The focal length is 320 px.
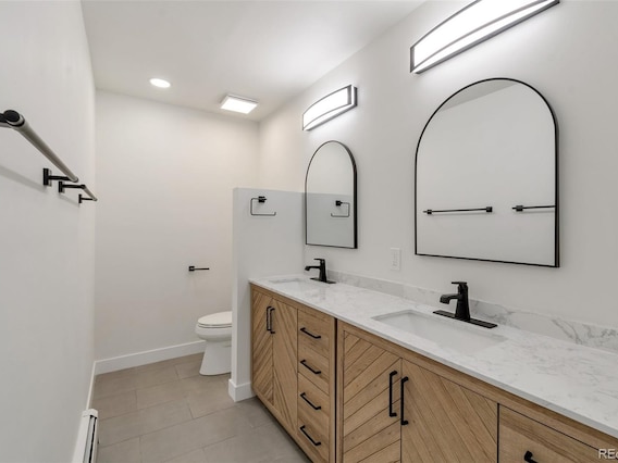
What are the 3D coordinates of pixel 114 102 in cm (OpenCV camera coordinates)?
(-184, -123, 313)

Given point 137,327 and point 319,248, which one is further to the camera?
point 137,327

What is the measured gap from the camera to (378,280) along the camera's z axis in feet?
6.95

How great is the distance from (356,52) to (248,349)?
2411 mm

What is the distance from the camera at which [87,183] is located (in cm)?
236

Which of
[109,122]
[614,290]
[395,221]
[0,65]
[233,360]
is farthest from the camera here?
[109,122]

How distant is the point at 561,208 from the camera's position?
4.11 ft

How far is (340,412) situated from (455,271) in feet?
3.00

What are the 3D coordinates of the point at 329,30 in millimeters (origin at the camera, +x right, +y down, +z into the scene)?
(138, -1338, 2135)

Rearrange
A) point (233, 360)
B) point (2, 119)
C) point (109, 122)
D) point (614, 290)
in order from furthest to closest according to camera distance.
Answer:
1. point (109, 122)
2. point (233, 360)
3. point (614, 290)
4. point (2, 119)

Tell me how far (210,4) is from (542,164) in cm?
198

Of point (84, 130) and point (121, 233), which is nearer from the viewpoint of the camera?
point (84, 130)

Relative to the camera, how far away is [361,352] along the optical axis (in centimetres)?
142

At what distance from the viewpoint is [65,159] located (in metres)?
1.44

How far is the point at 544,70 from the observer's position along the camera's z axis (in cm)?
131

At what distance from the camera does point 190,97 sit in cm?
321

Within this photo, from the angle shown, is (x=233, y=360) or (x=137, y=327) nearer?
(x=233, y=360)

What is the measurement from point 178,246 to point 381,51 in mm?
2621

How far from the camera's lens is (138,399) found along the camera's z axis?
2.54 metres

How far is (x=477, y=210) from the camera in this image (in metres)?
1.55

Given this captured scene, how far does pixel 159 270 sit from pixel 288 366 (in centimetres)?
195

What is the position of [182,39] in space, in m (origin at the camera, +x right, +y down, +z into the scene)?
(-0.88, -1.34, 2.27)

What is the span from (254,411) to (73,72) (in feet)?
7.69
